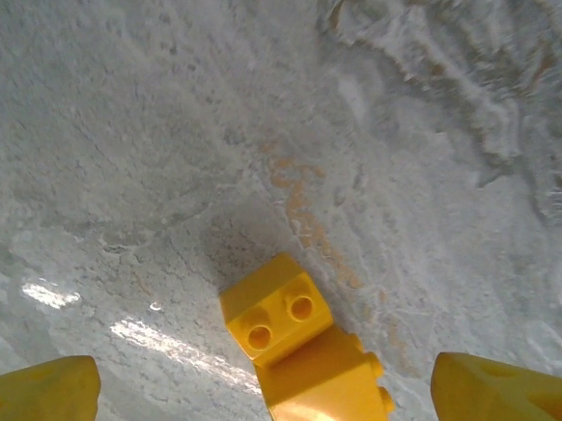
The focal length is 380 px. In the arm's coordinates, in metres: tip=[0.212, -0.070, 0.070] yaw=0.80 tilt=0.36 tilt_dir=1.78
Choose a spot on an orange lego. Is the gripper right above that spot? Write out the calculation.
Orange lego: at (328, 407)
Where the gripper would land: (245, 330)
Error right in the image ≈ 0.029 m
Error up in the image ≈ -0.031 m
Image right, in the arm's axes = (cos(yaw), sin(yaw)) = (cos(0.80), sin(0.80)) = (0.697, 0.717)
Image up, in the arm's axes = (-sin(yaw), cos(yaw)) = (-0.717, 0.697)
Move = error right × image right + error up × image up = 0.029 × (0.697, 0.717) + (-0.031) × (-0.717, 0.697) = (0.042, -0.001) m
Goal = tip + move = (0.212, -0.070) + (0.042, -0.001) = (0.254, -0.071) m
Length of the move = √(0.042² + (-0.001)²) = 0.042 m
Lined up (within 0.02 m)? 0.042 ≥ 0.02, so no
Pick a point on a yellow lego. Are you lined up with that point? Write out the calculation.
Yellow lego: at (275, 309)
Where the gripper would land: (245, 330)
Error right in the image ≈ 0.010 m
Error up in the image ≈ 0.006 m
Image right, in the arm's axes = (cos(yaw), sin(yaw)) = (cos(0.80), sin(0.80)) = (0.697, 0.717)
Image up, in the arm's axes = (-sin(yaw), cos(yaw)) = (-0.717, 0.697)
Move = error right × image right + error up × image up = 0.010 × (0.697, 0.717) + 0.006 × (-0.717, 0.697) = (0.003, 0.011) m
Goal = tip + move = (0.212, -0.070) + (0.003, 0.011) = (0.215, -0.059) m
Length of the move = √(0.003² + 0.011²) = 0.011 m
Lined up (within 0.02 m)? 0.011 < 0.02, so yes
